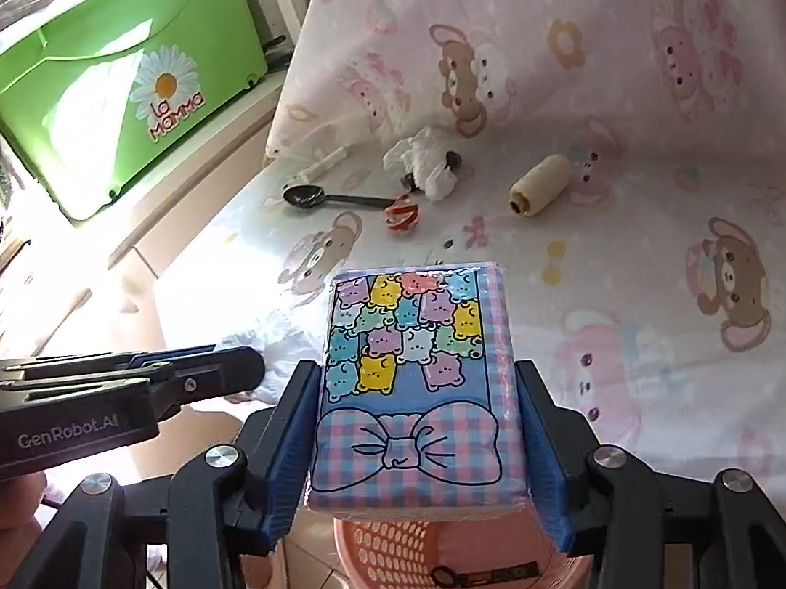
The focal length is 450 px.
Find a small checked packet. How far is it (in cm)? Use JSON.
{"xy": [418, 425], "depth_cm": 9.8}
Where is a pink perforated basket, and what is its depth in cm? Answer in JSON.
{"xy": [389, 560], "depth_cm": 39.2}
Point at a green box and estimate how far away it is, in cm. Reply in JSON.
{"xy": [111, 72], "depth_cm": 42.0}
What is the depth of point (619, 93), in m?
0.269
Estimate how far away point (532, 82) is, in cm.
29.3
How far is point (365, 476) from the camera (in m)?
0.092
